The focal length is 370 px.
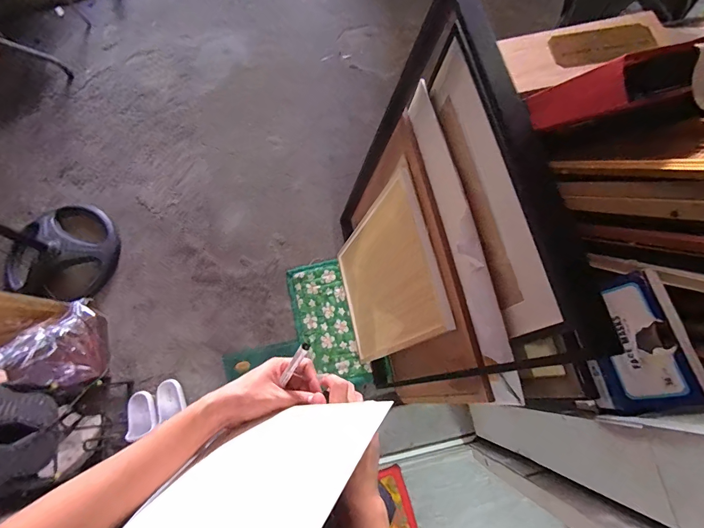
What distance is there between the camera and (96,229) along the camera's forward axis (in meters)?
1.604

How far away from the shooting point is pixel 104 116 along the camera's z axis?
1831mm

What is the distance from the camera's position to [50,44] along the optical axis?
6.275ft

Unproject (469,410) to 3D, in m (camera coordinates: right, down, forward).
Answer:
(0.405, 0.504, 1.279)

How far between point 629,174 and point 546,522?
4.057 ft

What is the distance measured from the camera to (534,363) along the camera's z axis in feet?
1.928

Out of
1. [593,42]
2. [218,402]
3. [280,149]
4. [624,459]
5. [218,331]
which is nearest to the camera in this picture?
[218,402]

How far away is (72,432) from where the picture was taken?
1.279 metres

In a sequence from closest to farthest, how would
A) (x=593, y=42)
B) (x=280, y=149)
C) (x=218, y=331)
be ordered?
(x=593, y=42) < (x=218, y=331) < (x=280, y=149)

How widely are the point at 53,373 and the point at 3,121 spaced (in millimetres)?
1326

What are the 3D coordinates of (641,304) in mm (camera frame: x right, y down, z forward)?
(398, 55, 513)

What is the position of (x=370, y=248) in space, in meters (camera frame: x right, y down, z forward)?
(0.062, -0.051, 1.253)

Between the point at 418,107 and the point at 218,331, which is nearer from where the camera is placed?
the point at 418,107

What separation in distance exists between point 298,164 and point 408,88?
0.863m

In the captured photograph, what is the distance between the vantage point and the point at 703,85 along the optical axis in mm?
471

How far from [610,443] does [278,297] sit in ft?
3.975

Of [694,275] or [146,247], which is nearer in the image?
[694,275]

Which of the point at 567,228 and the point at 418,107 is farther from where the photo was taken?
the point at 418,107

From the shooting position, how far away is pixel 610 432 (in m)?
0.540

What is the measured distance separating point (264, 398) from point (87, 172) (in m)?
1.804

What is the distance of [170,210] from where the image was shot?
5.362ft

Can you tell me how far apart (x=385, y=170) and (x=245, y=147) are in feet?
2.814

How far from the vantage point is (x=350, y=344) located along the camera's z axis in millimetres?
1431
